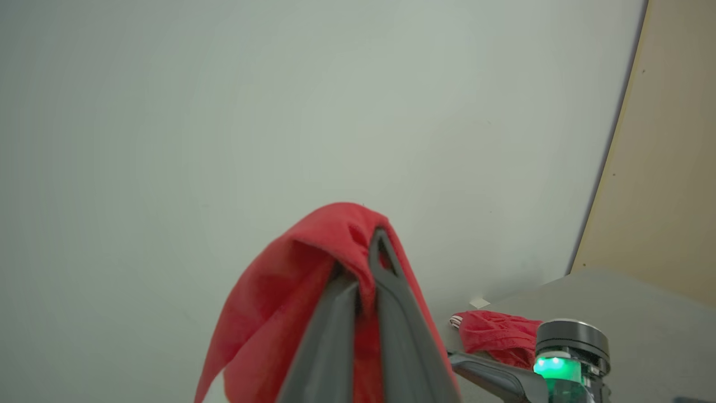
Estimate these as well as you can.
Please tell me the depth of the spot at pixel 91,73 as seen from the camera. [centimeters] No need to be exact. 41 centimeters
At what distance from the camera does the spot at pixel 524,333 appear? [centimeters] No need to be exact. 52 centimeters
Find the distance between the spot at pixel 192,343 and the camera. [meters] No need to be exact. 0.60 meters
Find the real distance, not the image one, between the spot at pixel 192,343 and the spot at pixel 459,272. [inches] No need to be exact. 34 inches
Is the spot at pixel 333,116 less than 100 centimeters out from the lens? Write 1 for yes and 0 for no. 1
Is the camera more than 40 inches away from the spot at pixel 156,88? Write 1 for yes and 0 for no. 0
